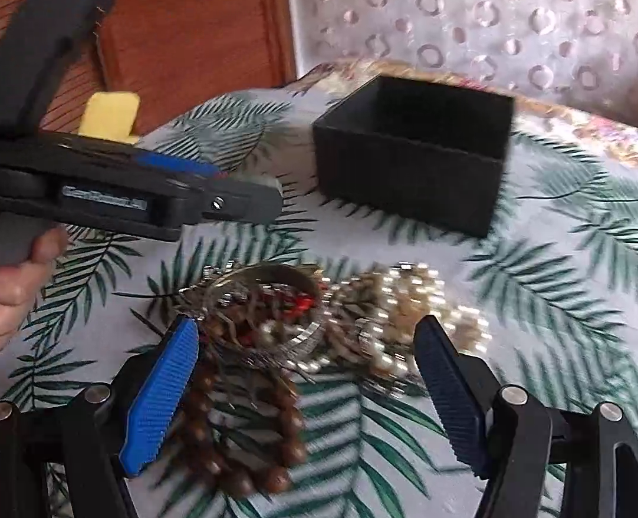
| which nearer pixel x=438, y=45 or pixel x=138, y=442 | Pixel x=138, y=442. |
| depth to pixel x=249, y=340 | 16.2 cm. |
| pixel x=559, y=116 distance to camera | 99.8 cm. |
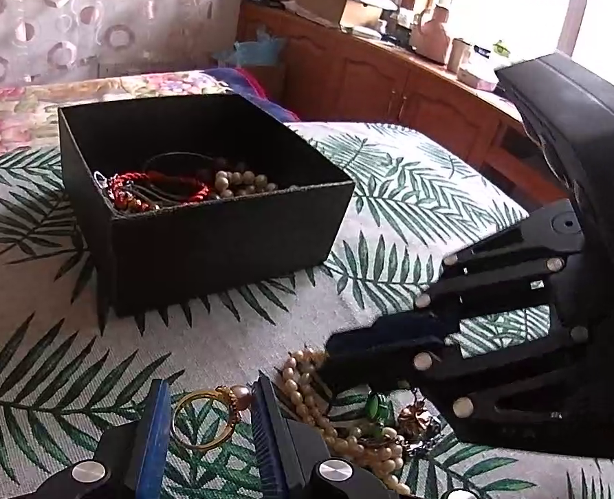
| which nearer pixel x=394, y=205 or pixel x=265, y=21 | Pixel x=394, y=205. |
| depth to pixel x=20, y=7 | 131.9 cm. |
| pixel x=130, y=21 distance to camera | 169.6 cm. |
